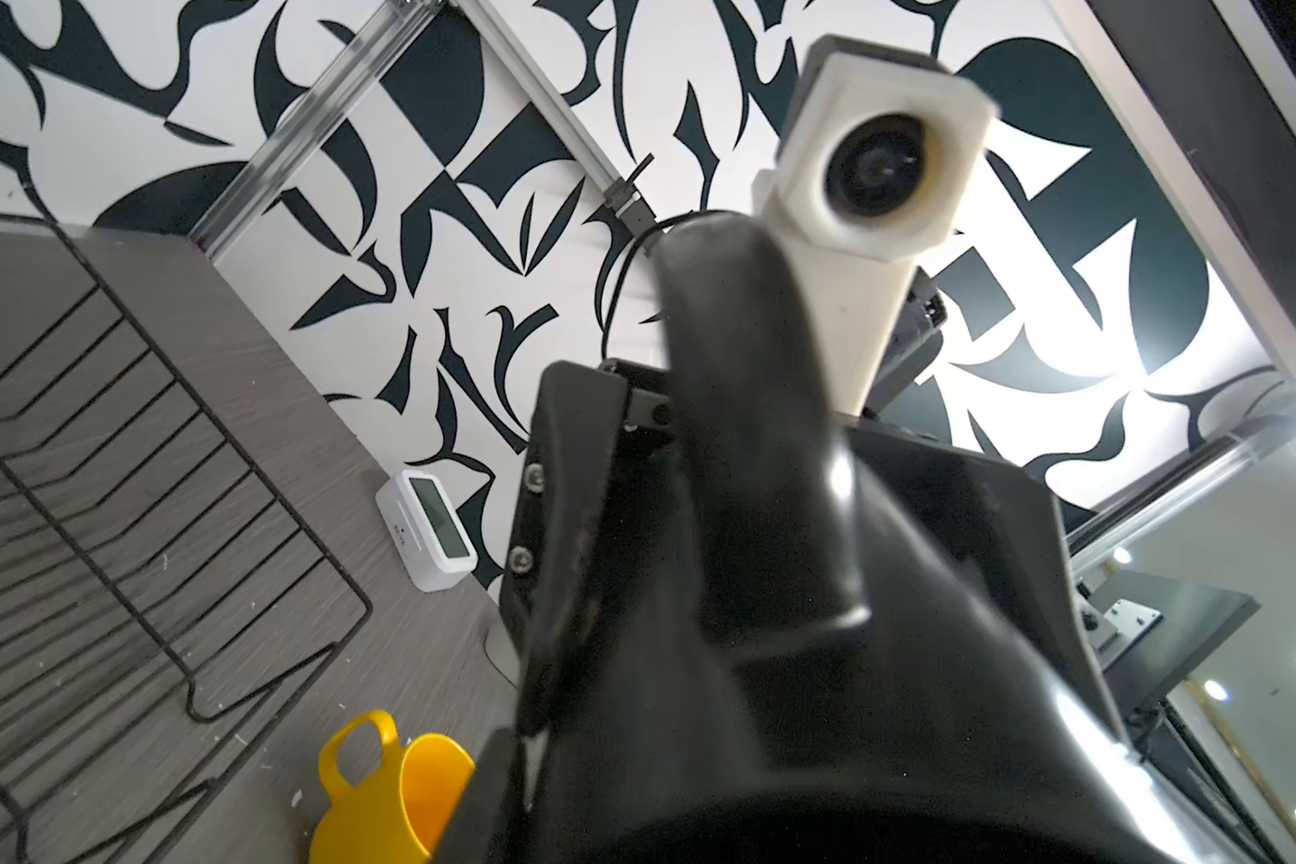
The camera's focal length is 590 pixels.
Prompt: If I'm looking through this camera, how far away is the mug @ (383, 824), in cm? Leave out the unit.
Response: 37.1

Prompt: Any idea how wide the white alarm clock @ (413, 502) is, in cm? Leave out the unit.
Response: 7.7

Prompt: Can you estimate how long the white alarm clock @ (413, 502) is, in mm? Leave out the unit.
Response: 142

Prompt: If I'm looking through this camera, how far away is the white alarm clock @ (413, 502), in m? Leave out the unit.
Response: 0.702

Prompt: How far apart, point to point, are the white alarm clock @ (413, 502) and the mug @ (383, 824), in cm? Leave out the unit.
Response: 37.1

